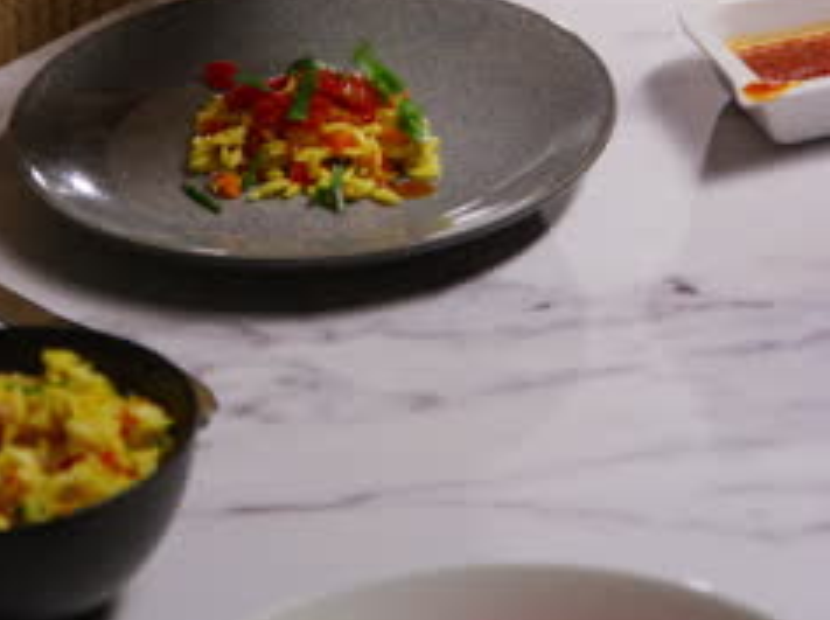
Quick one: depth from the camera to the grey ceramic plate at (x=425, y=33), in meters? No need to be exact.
Around 1.44 meters.
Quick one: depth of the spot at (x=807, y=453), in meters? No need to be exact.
Around 1.16 meters.
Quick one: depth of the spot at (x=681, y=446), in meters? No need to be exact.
Around 1.16 meters.
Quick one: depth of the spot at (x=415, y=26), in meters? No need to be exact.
Around 1.45 meters.
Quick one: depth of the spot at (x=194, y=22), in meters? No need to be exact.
Around 1.47 meters.
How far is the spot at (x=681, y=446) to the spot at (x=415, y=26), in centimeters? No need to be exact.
It comes to 33 centimeters.
